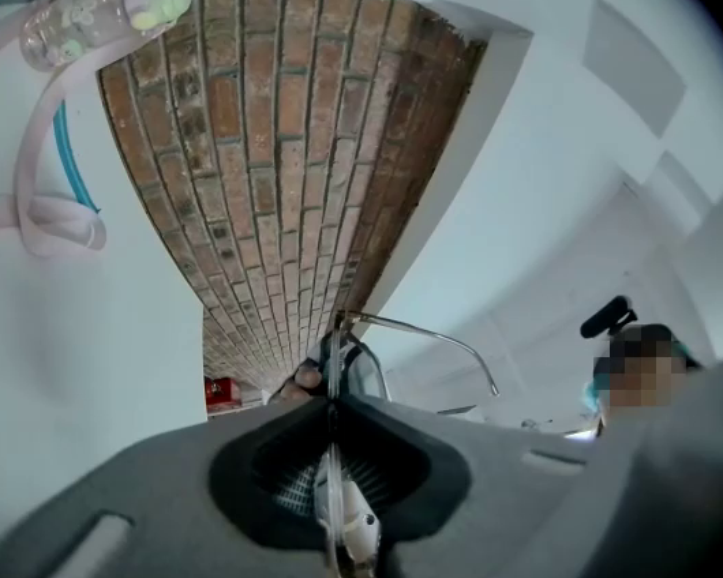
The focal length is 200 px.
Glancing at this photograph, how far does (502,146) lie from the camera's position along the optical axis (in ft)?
1.167

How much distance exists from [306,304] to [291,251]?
14.17 inches

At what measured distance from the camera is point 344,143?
40.6 centimetres

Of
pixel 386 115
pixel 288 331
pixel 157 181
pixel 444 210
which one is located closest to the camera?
pixel 157 181

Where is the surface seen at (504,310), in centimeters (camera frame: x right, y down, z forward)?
(97.8, 13.5, 129.1)

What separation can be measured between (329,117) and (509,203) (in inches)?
20.71

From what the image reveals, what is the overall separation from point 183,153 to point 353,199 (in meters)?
0.418

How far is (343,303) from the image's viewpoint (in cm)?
105.0

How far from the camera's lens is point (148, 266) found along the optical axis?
0.996ft

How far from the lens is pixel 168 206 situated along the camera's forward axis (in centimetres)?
32.2

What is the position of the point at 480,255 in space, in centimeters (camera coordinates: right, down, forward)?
(45.2, -12.8, 73.6)

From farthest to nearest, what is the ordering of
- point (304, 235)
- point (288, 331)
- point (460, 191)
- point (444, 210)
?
point (288, 331) > point (304, 235) > point (444, 210) > point (460, 191)

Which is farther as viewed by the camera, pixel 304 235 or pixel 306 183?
pixel 304 235

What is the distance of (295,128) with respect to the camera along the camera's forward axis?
13.26 inches

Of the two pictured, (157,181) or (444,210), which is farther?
(444,210)

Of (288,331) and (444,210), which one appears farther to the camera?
(288,331)

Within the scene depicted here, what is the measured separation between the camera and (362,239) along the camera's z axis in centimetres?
69.7

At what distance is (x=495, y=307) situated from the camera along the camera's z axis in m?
1.342

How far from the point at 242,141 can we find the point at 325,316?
907 mm

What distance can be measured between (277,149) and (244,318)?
2.295 feet

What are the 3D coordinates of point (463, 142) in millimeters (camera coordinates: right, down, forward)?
(233, -326, 393)

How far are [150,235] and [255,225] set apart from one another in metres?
0.257

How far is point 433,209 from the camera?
0.526m
